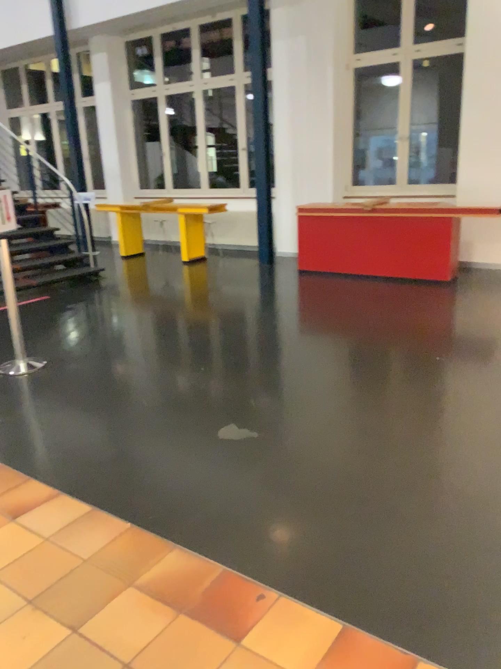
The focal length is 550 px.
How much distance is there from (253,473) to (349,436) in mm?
637

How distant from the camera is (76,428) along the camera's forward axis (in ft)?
10.7

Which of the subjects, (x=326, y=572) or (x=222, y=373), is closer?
(x=326, y=572)

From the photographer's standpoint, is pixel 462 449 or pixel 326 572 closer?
pixel 326 572

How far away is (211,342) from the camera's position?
4.66 metres

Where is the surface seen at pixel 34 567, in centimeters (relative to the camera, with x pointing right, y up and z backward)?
(-83, -93, -213)

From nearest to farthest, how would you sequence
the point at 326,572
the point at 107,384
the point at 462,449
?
the point at 326,572
the point at 462,449
the point at 107,384

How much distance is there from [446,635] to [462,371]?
2371 mm

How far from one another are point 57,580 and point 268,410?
1.63m

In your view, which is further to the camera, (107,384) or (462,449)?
(107,384)

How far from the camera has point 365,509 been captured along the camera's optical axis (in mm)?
2373

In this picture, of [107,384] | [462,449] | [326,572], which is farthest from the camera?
[107,384]

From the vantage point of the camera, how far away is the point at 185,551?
217 centimetres

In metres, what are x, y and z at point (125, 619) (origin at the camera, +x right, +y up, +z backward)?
(-0.42, -0.98, -1.85)

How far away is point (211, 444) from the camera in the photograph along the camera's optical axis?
9.83ft

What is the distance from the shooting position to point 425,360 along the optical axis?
4074 mm

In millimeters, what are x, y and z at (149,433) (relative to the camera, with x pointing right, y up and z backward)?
(-576, -610, -3146)

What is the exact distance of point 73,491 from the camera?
261 cm

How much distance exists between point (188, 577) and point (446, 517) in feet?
3.57

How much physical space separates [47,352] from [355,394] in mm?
2596

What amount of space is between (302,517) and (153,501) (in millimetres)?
683

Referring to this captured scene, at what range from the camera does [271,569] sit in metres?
2.05

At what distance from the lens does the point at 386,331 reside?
4.75 meters
